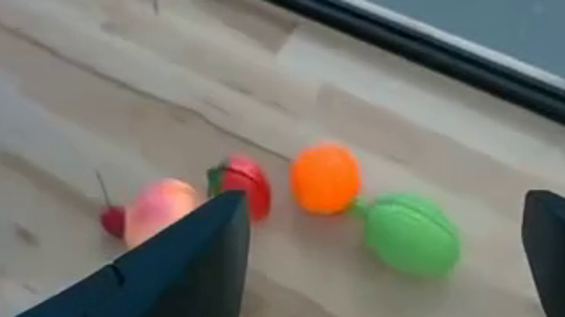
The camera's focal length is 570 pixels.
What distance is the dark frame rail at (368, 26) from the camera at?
Around 48.4 cm.

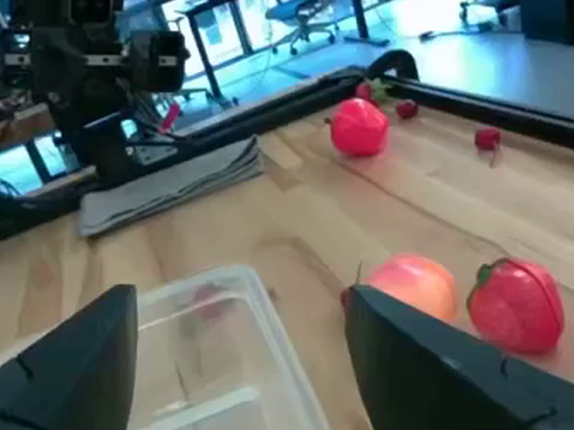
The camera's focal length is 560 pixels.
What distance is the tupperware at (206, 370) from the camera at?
Around 36.1 cm.

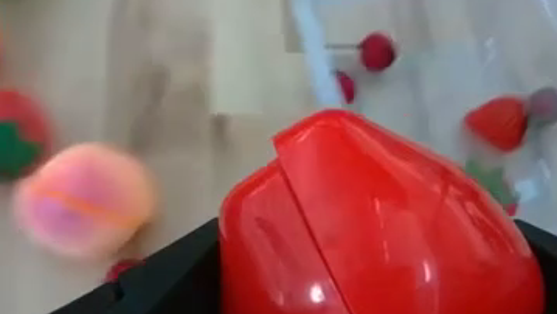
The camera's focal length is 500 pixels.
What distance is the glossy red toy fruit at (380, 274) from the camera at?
Around 7.7 cm.

